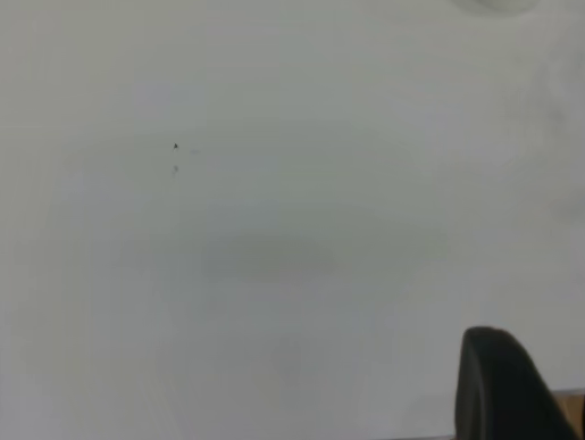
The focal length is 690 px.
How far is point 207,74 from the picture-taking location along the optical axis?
59.8cm

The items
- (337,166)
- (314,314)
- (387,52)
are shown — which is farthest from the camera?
(387,52)

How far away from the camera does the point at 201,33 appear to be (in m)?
0.618

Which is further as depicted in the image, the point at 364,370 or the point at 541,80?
the point at 541,80

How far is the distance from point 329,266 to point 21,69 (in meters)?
0.322

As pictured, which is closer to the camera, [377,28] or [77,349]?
[77,349]

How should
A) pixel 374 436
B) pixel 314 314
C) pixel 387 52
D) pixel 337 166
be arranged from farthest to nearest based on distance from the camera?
1. pixel 387 52
2. pixel 337 166
3. pixel 314 314
4. pixel 374 436

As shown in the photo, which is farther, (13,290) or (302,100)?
(302,100)

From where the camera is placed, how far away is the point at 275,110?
58.0 centimetres

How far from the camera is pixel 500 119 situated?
22.46 inches

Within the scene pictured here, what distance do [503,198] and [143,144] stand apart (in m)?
0.289

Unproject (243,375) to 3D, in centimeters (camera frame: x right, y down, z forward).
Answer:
(-3.4, 10.9, 48.5)

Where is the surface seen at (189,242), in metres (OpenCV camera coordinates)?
(-0.079, 0.017, 0.530)

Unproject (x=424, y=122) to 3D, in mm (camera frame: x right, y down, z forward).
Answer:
(108, -80, 571)

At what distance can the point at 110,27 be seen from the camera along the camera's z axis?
2.043 ft

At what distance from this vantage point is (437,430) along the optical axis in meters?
0.466

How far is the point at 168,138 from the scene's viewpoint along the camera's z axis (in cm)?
57.1

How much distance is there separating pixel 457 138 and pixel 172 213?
0.236m

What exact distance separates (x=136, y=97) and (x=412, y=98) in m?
0.232

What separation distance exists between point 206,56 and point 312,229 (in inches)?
7.49

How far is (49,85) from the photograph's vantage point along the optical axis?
597mm

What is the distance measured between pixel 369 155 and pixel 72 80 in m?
0.263

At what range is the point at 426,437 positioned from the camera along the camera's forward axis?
18.31 inches
